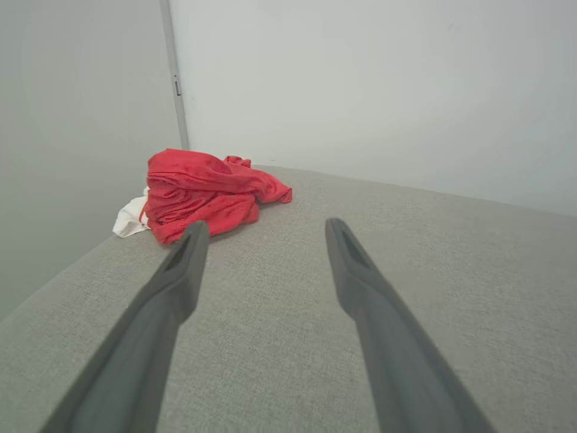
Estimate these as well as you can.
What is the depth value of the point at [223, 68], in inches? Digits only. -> 28.7
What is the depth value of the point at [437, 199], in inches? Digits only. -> 18.0
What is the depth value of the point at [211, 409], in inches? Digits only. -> 8.0
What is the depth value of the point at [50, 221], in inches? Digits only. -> 21.5
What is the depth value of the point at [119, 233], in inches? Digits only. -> 14.6
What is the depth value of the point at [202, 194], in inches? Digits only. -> 13.5
